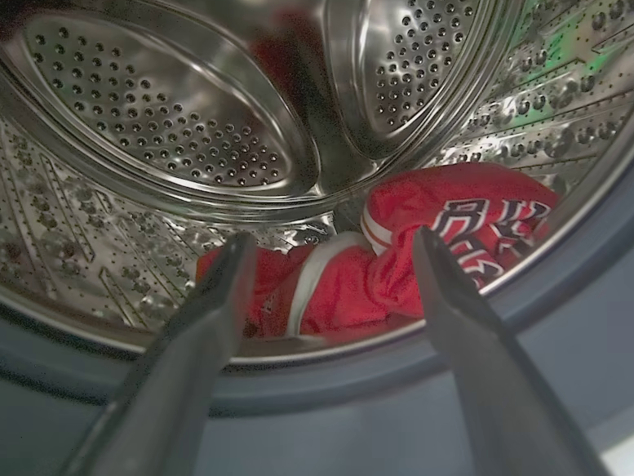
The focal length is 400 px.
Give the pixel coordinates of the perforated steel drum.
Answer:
(149, 100)

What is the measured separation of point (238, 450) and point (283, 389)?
0.041 metres

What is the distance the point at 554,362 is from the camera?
0.184 meters

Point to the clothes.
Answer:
(347, 286)

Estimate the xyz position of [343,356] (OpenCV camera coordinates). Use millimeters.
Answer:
(15, 67, 230)

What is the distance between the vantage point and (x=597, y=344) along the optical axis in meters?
0.175

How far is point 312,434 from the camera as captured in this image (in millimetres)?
186

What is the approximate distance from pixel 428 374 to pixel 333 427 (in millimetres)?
59

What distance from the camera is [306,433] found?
0.187 meters

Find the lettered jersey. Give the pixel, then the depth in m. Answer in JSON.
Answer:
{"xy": [476, 212], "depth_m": 0.246}

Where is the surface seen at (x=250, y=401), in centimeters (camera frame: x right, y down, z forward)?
(-3.2, 7.7, 19.6)

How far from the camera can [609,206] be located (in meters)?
0.200

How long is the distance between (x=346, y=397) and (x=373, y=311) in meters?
0.066

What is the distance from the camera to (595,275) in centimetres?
19.0

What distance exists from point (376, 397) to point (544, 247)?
0.126 meters

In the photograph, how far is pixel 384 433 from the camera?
188 mm

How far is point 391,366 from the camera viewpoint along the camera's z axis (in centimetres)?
22.2
